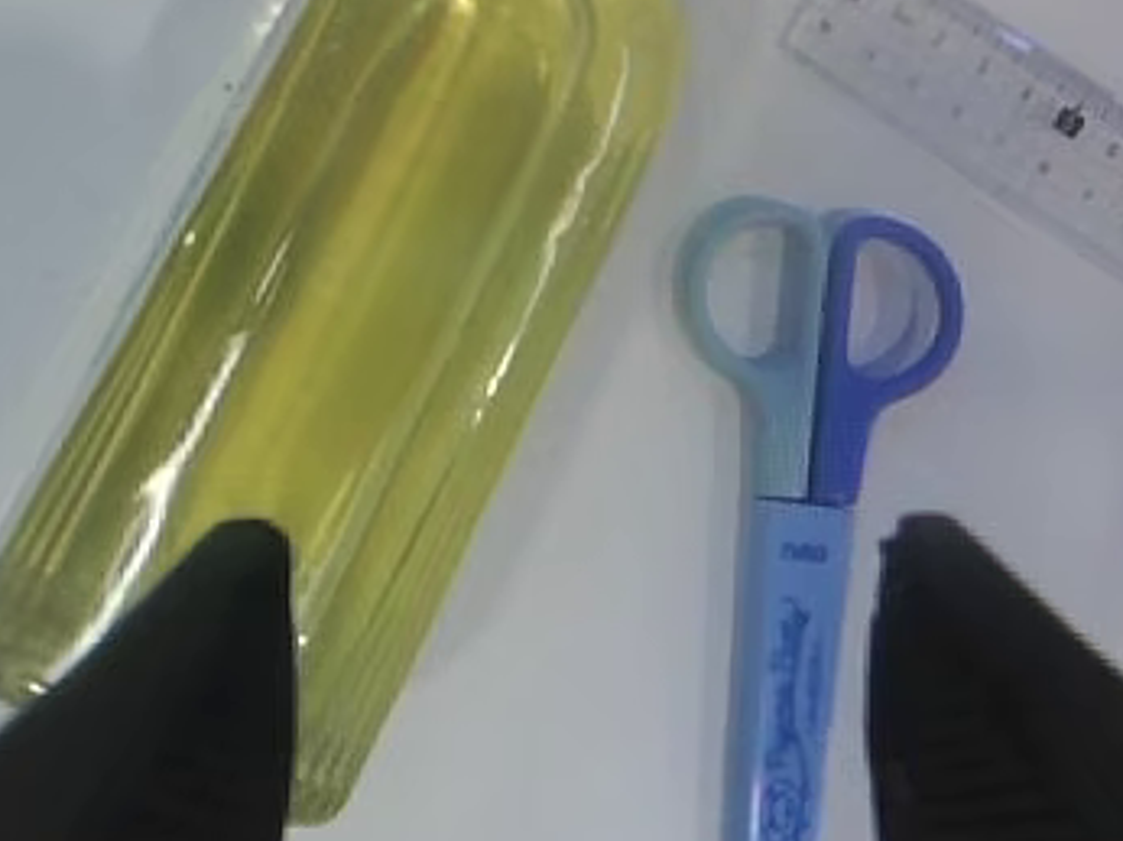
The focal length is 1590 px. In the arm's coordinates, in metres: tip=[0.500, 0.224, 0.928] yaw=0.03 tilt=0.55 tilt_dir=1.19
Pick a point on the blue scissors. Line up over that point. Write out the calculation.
Blue scissors: pixel (809, 404)
Where the gripper would land: (395, 534)
Gap right in the picture ≈ 0.082 m
Gap up in the picture ≈ 0.019 m
Picture right, in the arm's axes = (cos(yaw), sin(yaw)) = (cos(0.03), sin(0.03)) = (1.000, 0.030)
Picture up, in the arm's axes = (-sin(yaw), cos(yaw)) = (-0.030, 1.000)
Move = gap right × picture right + gap up × picture up = 0.082 × (1.000, 0.030) + 0.019 × (-0.030, 1.000) = (0.081, 0.021) m
Target = tip + move = (0.500, 0.224) + (0.081, 0.021) = (0.581, 0.245) m
Distance to move = √(0.081² + 0.021²) = 0.084 m
Lined up to begin with (within 0.02 m)? 0.084 ≥ 0.02, so no
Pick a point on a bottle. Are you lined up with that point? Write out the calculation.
Bottle: pixel (342, 332)
Where the gripper would land: (395, 534)
Gap right in the picture ≈ -0.008 m
Gap up in the picture ≈ 0.027 m
Picture right, in the arm's axes = (cos(yaw), sin(yaw)) = (cos(0.03), sin(0.03)) = (1.000, 0.030)
Picture up, in the arm's axes = (-sin(yaw), cos(yaw)) = (-0.030, 1.000)
Move = gap right × picture right + gap up × picture up = -0.008 × (1.000, 0.030) + 0.027 × (-0.030, 1.000) = (-0.009, 0.027) m
Target = tip + move = (0.500, 0.224) + (-0.009, 0.027) = (0.491, 0.251) m
Distance to move = √((-0.009)² + 0.027²) = 0.028 m
Lined up (within 0.02 m)? 0.028 ≥ 0.02, so no
